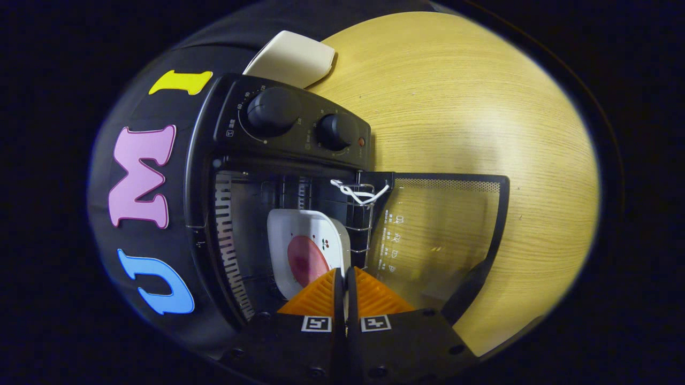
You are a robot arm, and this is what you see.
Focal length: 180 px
Question: 20 centimetres — is the spot at column 488, row 222 closer than that to the camera?
Answer: Yep

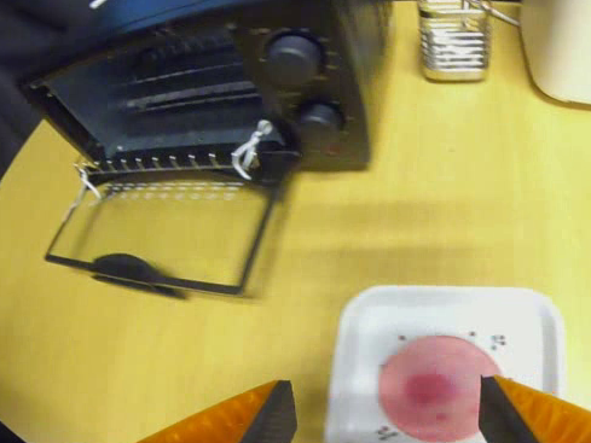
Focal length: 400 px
Question: 20 centimetres — is the spot at column 109, row 9 closer than that to the camera?
Answer: Nope

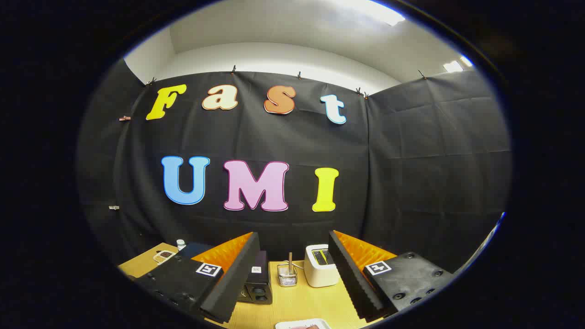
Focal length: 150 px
Question: 60 centimetres — is the spot at column 267, row 133 closer than that to the camera?
Answer: Nope

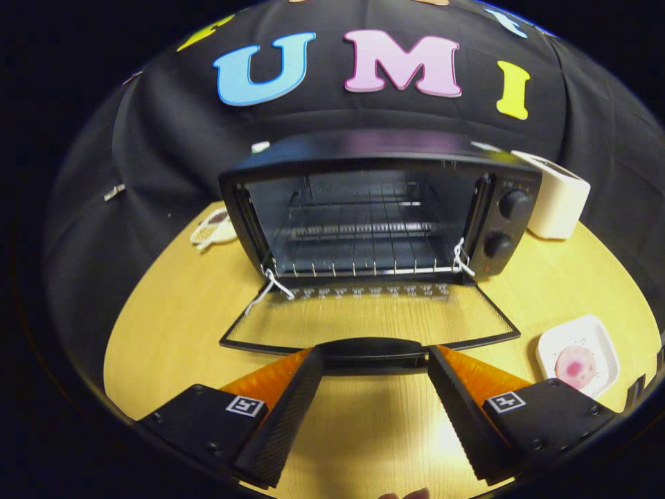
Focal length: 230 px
Question: 16 centimetres — is the white appliance at column 558, row 197 closer than that to the camera?
Answer: Nope

